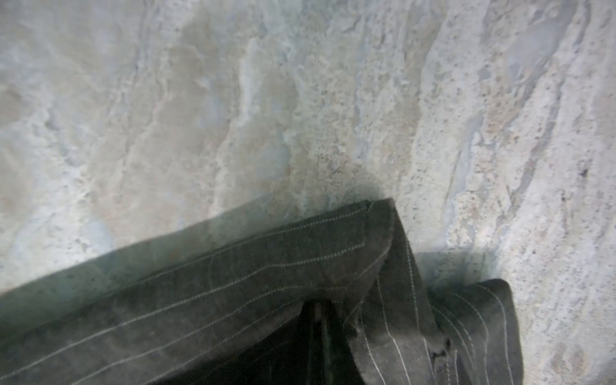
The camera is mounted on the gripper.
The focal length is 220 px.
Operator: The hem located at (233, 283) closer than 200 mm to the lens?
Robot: Yes
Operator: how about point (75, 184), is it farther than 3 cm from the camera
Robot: Yes
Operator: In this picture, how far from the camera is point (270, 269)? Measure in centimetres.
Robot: Looks like 7.4 cm.
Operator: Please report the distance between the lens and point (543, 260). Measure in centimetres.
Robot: That's 10.0 cm.
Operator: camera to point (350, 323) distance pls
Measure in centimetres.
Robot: 8.7 cm or so.
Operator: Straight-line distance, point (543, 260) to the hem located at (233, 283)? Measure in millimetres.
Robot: approx 136 mm
